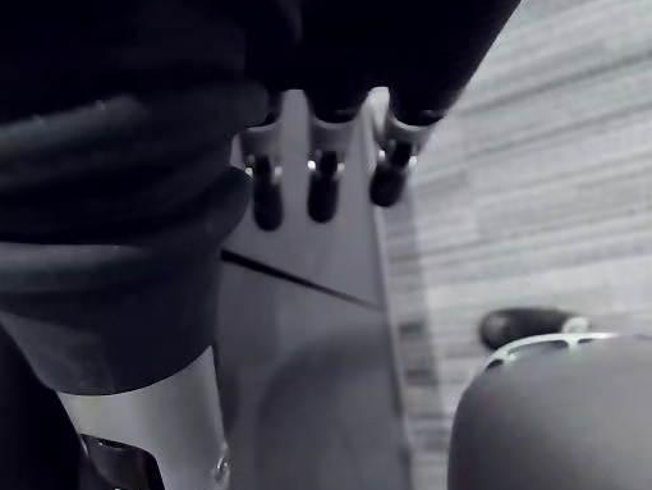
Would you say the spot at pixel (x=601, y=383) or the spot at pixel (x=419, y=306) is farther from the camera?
The spot at pixel (x=419, y=306)
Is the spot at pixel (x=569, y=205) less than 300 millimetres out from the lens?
No
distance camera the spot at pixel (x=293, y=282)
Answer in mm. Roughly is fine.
264 millimetres
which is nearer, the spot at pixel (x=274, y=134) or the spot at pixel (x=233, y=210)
The spot at pixel (x=233, y=210)
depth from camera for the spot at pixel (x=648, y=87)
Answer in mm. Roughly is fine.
519 millimetres
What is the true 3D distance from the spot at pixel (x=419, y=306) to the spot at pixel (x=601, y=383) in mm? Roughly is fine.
477 millimetres
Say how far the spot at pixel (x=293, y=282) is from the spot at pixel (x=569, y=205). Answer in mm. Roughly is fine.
450 millimetres
